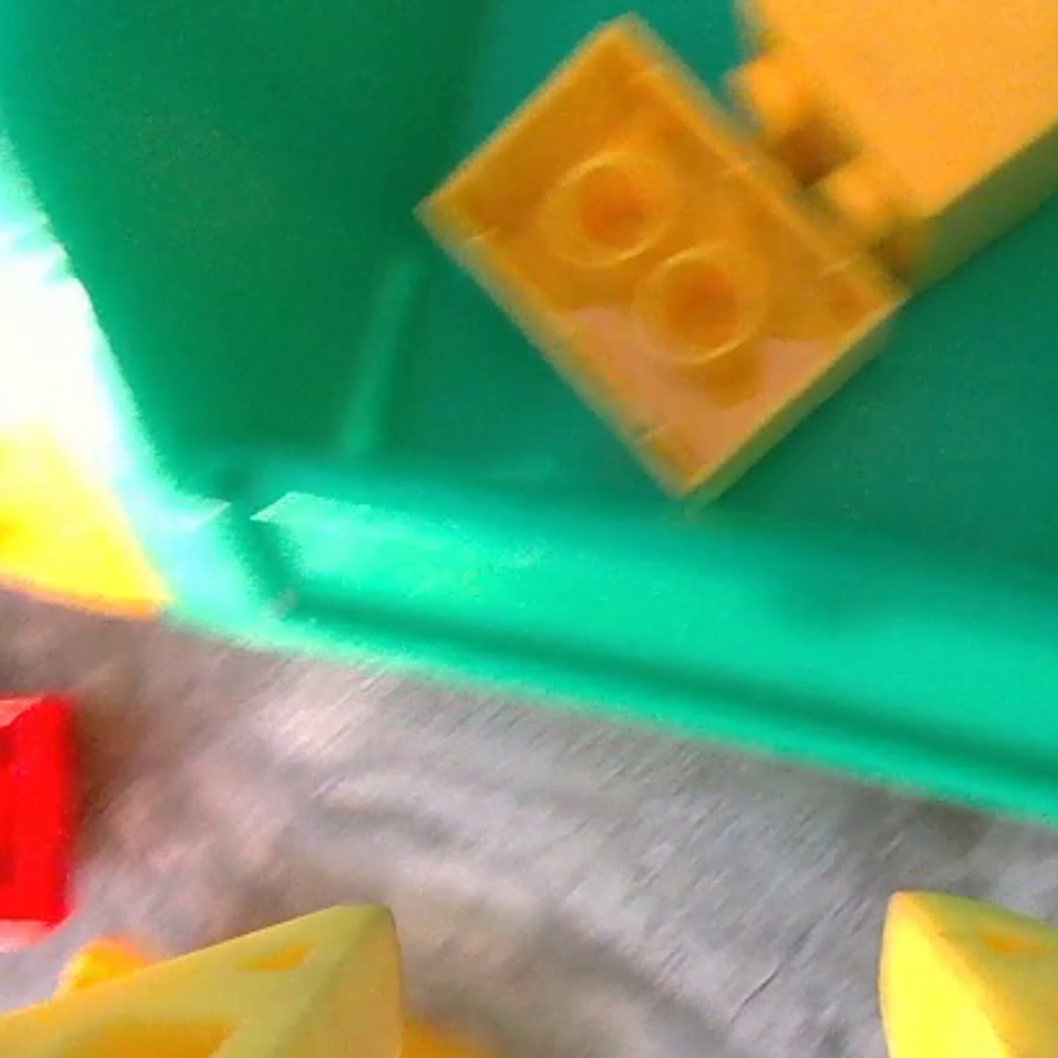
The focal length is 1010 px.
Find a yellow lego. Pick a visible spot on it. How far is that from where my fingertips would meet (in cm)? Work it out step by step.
Where the fingertips would meet: pixel (643, 948), depth ≈ 9.3 cm
Yellow lego: pixel (642, 243), depth ≈ 11.6 cm
Forward = object depth - fingertip depth = 11.6 - 9.3 = 2.3 cm
Right of the fingertips ≈ 0.0 cm
Down from the fingertips ≈ -7.3 cm
Total distance = √(forward² + right² + down²) = √(2.3² + 0.0² + (-7.3)²) = 7.7 cm
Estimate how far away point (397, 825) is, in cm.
14.9
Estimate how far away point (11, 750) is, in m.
0.139
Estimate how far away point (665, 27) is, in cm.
13.8
